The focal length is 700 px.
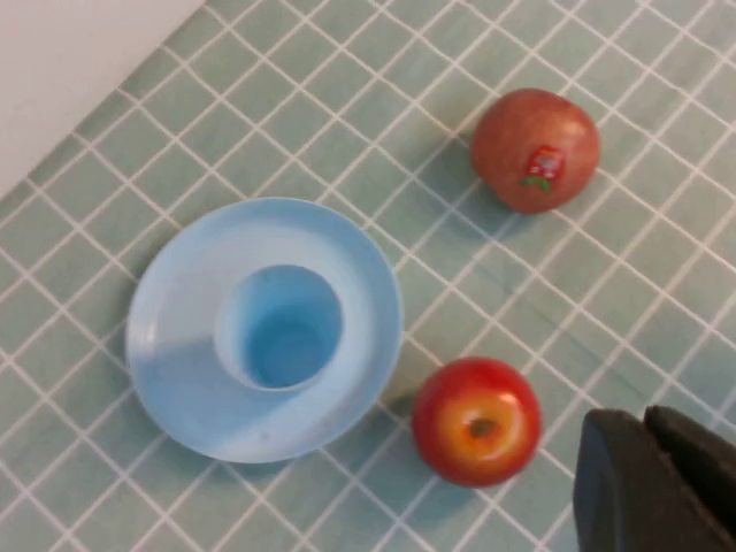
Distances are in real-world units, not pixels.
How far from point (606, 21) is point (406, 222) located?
0.793 ft

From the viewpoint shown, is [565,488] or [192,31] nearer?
[565,488]

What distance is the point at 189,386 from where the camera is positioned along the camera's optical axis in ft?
1.580

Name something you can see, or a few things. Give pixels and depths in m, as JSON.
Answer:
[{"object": "cup", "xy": [280, 329], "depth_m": 0.473}, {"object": "plate", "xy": [174, 380], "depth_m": 0.483}]

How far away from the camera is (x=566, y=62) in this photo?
0.561m

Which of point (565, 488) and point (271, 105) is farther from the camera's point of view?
point (271, 105)

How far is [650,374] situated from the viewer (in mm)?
481

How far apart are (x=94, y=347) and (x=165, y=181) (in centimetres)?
13.4

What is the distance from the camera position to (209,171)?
0.535 meters

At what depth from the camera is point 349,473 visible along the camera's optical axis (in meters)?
0.463

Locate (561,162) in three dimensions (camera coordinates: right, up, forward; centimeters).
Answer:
(12.8, 8.0, 47.0)

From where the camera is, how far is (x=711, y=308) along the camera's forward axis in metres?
0.496

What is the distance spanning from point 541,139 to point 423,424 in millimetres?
203

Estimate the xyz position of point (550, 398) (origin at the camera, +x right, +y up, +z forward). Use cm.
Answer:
(12.1, -7.9, 47.5)

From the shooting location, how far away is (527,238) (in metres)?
0.514

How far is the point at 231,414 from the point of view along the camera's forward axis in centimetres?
47.4

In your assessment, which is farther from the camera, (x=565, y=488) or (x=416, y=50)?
(x=416, y=50)

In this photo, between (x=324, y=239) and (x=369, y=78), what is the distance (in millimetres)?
143
